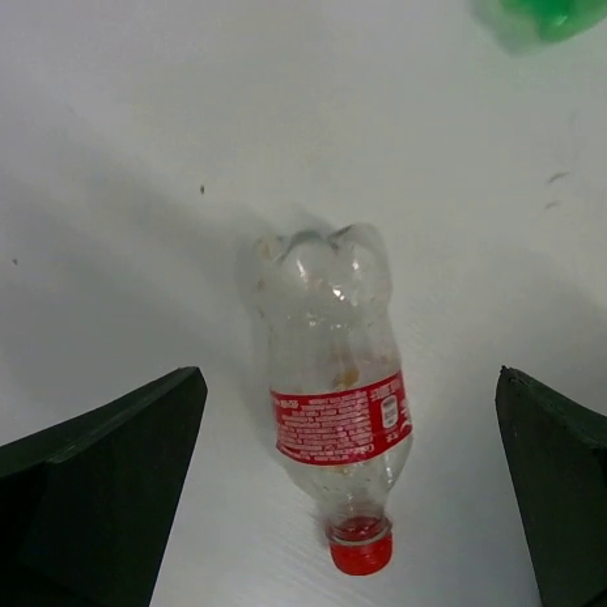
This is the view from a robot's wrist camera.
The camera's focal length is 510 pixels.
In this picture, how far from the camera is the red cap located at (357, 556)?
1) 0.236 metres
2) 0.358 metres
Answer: 1) 0.236 metres
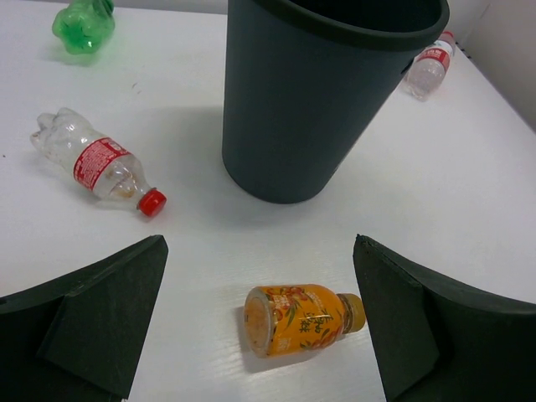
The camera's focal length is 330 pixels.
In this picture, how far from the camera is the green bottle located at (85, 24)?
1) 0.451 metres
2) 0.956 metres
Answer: 1) 0.451 metres
